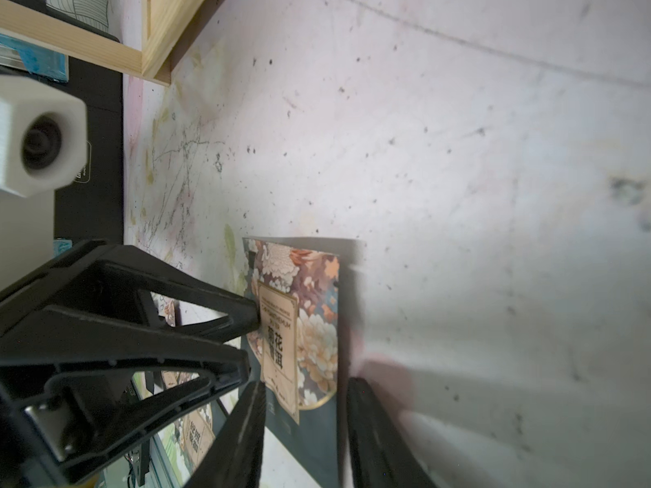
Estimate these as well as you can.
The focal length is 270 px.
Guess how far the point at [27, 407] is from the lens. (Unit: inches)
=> 3.4 inches
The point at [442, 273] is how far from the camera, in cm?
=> 7.9 centimetres
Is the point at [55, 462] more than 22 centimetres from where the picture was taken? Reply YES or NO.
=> NO
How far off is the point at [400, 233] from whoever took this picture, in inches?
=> 3.4 inches
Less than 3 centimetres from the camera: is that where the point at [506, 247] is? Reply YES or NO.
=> NO
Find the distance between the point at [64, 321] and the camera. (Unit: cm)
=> 9.2 centimetres
